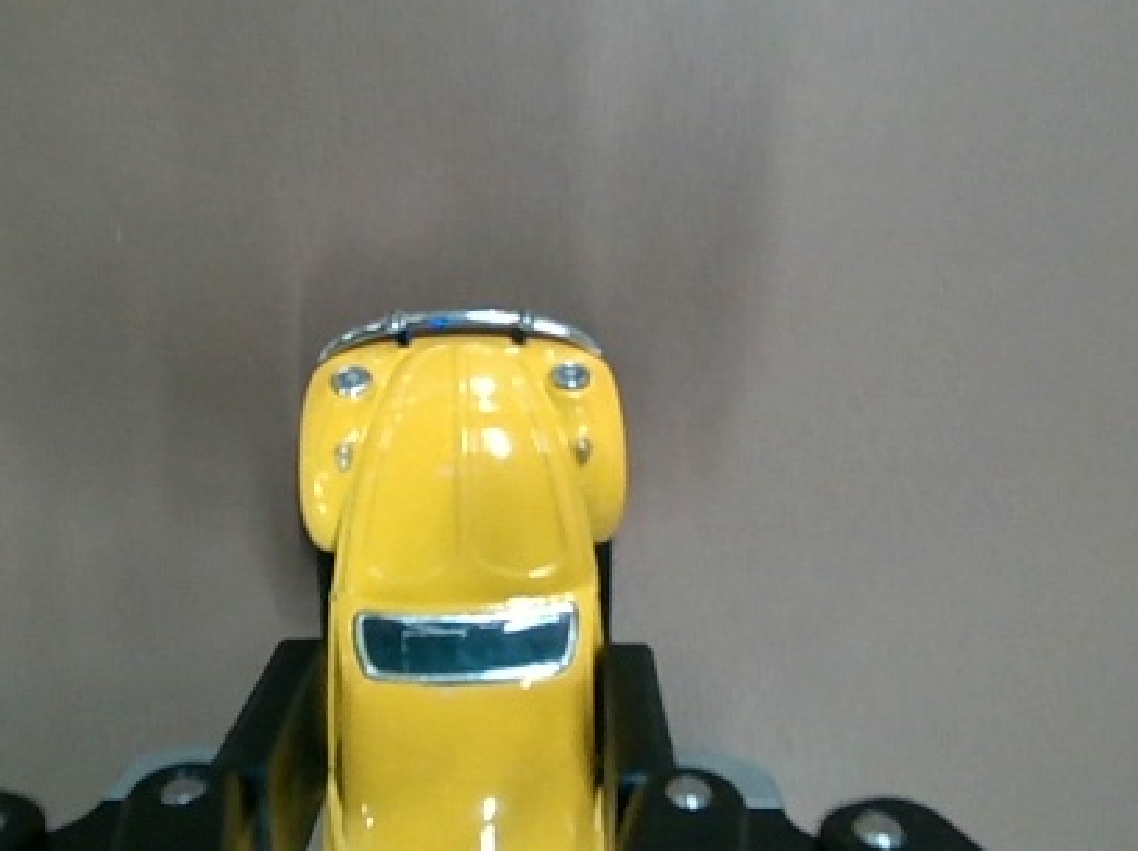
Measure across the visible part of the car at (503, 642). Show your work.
True size ~ 3.7 cm
Edges: (326, 642), (605, 642)
Size in the image = 605 - 326 = 279 px
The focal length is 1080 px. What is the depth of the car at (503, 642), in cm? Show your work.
Depth = focal length * true size / size in the image = 1080 * 3.7 / 279 = 14.3 cm
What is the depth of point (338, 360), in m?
0.151
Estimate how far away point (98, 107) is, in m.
0.160
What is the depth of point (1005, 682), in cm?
18.1
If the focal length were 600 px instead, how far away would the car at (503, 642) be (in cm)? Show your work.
Depth = focal length * true size / size in the image = 600 * 3.7 / 279 = 8.0 cm
